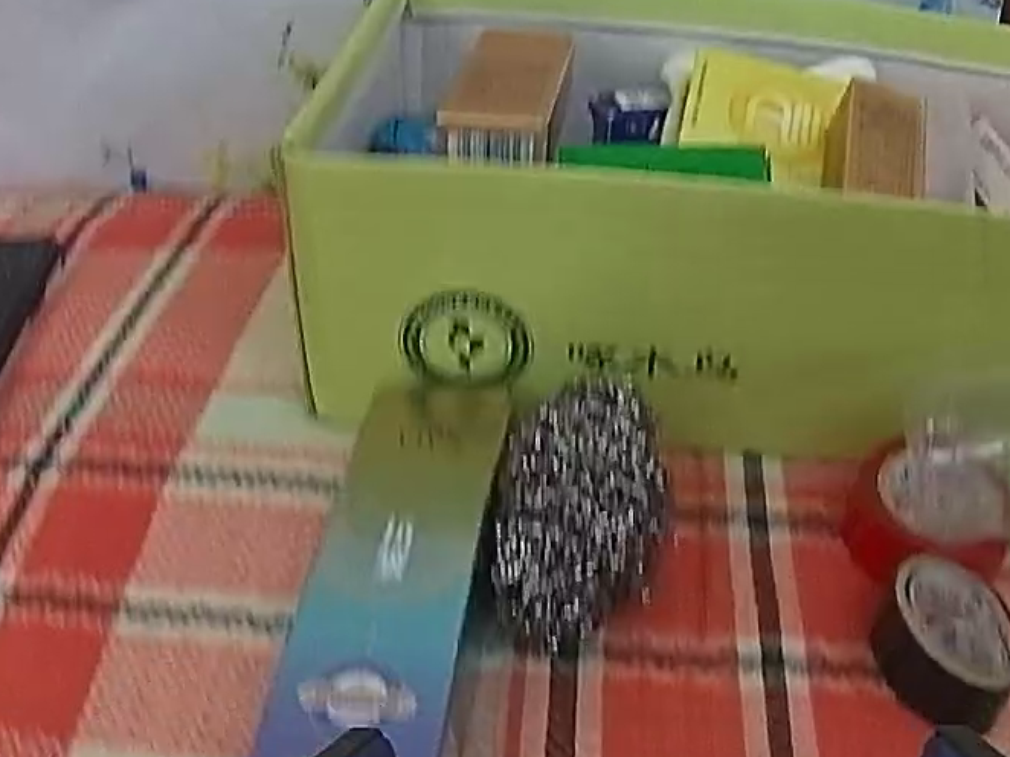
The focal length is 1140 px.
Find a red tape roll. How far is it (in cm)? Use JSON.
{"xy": [914, 501], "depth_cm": 29.5}
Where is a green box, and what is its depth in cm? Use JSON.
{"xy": [778, 322], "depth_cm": 29.5}
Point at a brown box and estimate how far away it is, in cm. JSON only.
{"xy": [507, 87], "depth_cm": 31.7}
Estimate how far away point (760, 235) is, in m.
0.275
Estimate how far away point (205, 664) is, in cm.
25.0
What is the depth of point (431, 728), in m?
0.219
